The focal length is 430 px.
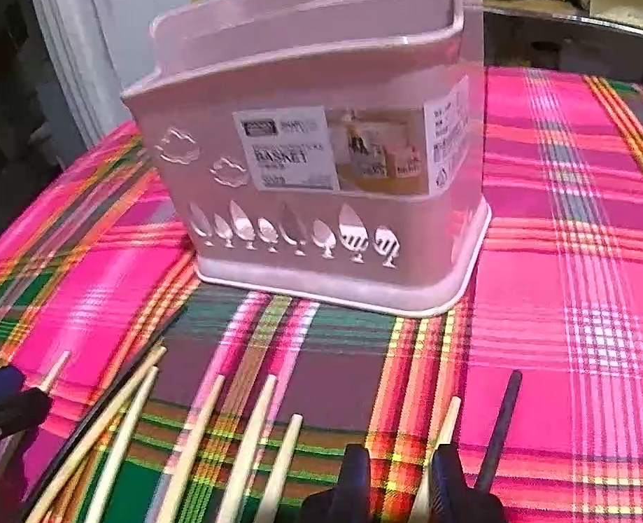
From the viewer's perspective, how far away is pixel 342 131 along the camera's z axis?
0.452ft

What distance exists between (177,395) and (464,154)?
0.503 feet

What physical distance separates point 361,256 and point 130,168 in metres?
0.360

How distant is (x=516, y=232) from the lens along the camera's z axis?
201mm

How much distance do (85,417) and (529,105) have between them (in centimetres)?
40.3

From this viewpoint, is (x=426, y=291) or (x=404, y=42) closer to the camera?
(x=404, y=42)

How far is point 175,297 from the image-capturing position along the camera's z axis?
0.226m

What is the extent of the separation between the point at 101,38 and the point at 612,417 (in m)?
1.294

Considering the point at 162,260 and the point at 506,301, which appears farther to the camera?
the point at 162,260

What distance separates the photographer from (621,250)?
6.92 inches

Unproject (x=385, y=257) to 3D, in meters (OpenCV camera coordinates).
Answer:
(0.025, -0.001, 0.168)

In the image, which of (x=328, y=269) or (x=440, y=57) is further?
(x=328, y=269)

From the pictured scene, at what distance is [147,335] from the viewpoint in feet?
0.683

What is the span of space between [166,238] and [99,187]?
0.206m

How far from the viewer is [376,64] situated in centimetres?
11.6

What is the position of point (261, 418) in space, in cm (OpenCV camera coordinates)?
(-2.4, 5.7, 15.2)

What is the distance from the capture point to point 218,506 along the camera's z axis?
0.129 meters

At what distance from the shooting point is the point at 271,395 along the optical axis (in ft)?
0.523

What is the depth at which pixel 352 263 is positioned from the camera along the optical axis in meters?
0.178

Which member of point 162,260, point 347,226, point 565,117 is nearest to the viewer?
point 347,226

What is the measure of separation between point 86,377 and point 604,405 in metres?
0.237

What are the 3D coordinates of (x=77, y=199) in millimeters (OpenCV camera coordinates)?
(-270, -80, 418)

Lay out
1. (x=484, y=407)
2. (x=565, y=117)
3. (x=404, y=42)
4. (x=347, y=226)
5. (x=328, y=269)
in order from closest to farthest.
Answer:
(x=404, y=42), (x=484, y=407), (x=347, y=226), (x=328, y=269), (x=565, y=117)
